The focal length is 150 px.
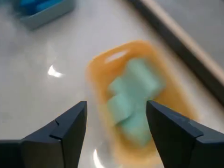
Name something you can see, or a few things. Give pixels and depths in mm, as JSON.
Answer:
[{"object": "yellow bin", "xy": [97, 70], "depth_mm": 216}]

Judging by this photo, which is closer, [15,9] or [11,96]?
[11,96]

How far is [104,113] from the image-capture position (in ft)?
0.718

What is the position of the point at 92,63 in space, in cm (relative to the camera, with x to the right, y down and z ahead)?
(-2.7, -2.8, 20.5)

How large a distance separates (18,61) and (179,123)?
0.321 meters

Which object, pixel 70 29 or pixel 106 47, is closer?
pixel 106 47

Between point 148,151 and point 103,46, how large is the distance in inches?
7.48

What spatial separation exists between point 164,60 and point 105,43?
0.112 m

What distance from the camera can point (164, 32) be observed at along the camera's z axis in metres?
0.265

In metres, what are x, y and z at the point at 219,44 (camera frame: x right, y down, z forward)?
(0.749, -0.273, 1.079)

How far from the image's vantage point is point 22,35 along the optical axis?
318 millimetres

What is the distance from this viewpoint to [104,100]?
0.775 feet

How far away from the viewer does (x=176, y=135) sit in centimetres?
7.2

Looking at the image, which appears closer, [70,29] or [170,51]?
[170,51]

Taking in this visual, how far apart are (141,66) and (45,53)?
19.3cm

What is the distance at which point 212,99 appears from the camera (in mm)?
228

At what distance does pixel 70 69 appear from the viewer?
275mm

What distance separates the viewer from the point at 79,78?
26.7 cm
